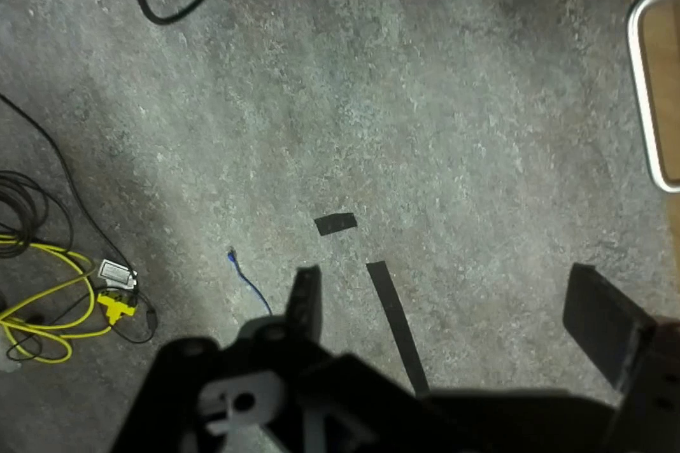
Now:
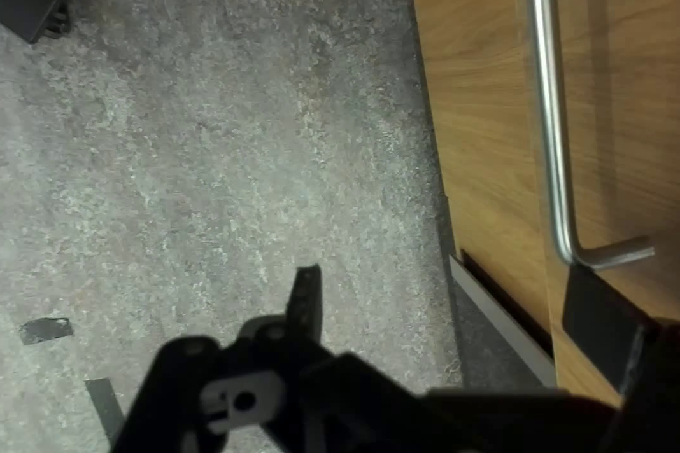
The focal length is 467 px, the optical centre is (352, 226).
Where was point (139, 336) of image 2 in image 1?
[408, 226]
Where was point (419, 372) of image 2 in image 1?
[674, 252]
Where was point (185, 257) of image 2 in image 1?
[447, 154]
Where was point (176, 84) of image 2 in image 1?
out of view
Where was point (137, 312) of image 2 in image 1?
[407, 205]
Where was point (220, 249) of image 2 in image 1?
[479, 144]
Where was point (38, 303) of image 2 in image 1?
[330, 202]
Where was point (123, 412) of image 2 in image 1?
[395, 289]
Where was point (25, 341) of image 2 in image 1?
[322, 232]
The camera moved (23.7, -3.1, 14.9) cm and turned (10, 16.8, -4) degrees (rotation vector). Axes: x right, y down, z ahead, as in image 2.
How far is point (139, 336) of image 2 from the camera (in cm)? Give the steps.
Match in image 1: (408, 226)
Lens distortion: small
Without the rotation = (408, 226) rotated by (-10, -16.8, 4) degrees = (266, 308)
Parallax in x = 266 - 139 = 127 px
Pixels from centre = 266 - 352 = -86 px
Depth = (focal length * move right - pixels from centre * move ahead) / parallax = (467 * 23.7 - (-86) * 14.9) / 127 = (11067.9 - (-1281.4)) / 127 = 12349.3 / 127 = 97.2 cm
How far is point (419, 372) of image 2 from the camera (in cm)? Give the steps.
Match in image 1: (674, 252)
Lens distortion: small
Without the rotation = (674, 252) rotated by (-10, -16.8, 4) degrees = (502, 342)
Parallax in x = 502 - 419 = 83 px
Pixels from centre = 502 - 352 = 150 px
Depth = (focal length * move right - pixels from centre * move ahead) / parallax = (467 * 23.7 - 150 * 14.9) / 83 = (11067.9 - 2235) / 83 = 8832.9 / 83 = 106.4 cm
